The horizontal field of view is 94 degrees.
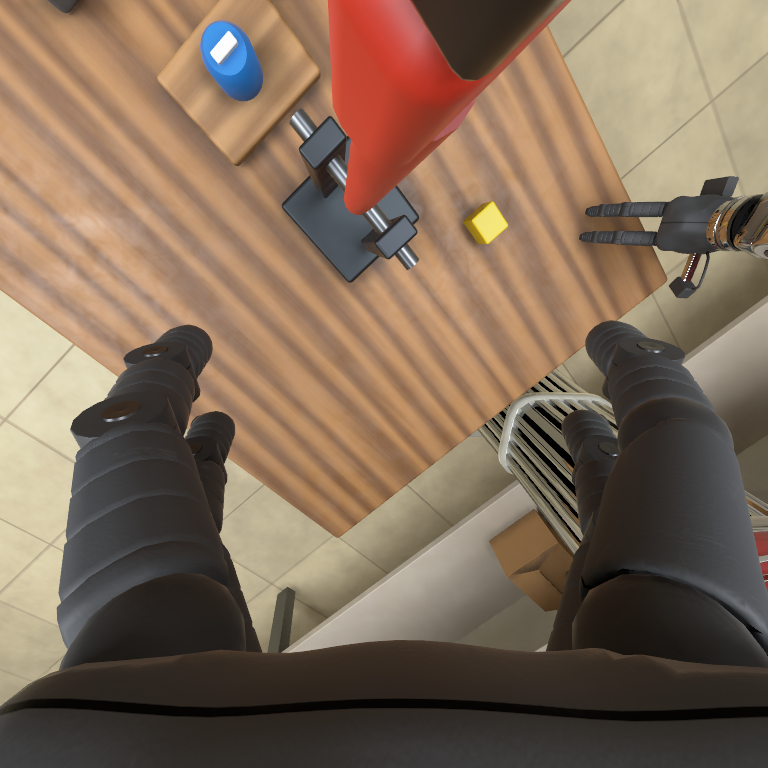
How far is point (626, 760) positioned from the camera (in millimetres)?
25

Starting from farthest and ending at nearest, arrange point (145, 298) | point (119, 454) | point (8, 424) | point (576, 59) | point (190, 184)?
point (8, 424)
point (576, 59)
point (145, 298)
point (190, 184)
point (119, 454)

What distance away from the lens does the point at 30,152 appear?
1.482 ft

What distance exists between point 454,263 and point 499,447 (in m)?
0.51

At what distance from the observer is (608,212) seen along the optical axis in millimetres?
520

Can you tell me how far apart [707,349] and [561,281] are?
3.249 ft

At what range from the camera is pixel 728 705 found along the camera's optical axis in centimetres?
2.8

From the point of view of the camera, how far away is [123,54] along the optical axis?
42.7 cm

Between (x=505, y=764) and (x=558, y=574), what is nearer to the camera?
(x=505, y=764)

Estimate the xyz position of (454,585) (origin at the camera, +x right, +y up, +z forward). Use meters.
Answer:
(0.294, -0.842, 1.483)

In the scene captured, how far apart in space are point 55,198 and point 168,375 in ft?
1.94

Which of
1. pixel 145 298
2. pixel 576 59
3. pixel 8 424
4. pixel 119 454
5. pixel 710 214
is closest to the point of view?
pixel 119 454

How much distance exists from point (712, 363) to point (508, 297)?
1.11m

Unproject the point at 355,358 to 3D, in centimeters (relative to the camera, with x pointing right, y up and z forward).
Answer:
(-4.9, 4.3, 60.5)

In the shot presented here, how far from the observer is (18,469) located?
57.16 inches

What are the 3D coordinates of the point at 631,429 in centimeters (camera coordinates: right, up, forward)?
(5.3, -1.0, 7.6)

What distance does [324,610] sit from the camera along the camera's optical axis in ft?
6.46

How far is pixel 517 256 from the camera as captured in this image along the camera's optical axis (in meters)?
0.57

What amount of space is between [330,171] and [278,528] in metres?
1.73

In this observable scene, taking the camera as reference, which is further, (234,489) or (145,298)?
(234,489)

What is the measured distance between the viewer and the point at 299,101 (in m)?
0.46

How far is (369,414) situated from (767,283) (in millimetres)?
1962
